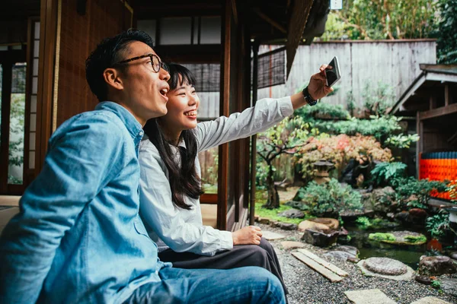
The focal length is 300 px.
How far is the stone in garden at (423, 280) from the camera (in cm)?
376.6
